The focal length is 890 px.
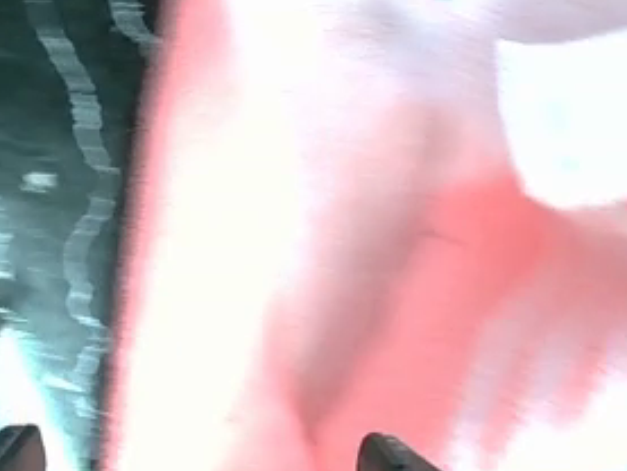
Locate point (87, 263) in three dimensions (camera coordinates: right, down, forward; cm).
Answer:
(-6.9, 0.9, 26.6)

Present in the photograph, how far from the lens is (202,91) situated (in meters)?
0.28

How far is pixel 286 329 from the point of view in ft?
0.97

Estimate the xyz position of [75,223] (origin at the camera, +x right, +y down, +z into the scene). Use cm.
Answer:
(-7.2, -0.4, 26.4)

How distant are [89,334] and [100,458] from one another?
0.04 m

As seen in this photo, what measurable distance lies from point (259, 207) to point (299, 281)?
0.03m

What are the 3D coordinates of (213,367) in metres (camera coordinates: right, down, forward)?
(-0.033, 0.043, 0.283)

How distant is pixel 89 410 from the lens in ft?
0.88

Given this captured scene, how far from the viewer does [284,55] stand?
296 mm

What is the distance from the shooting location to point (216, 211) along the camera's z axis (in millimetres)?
286

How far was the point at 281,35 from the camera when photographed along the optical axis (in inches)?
11.62

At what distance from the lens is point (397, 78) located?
0.31 metres

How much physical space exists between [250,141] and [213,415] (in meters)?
0.09

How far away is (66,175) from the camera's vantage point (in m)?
0.26

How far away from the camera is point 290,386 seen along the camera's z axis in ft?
0.97
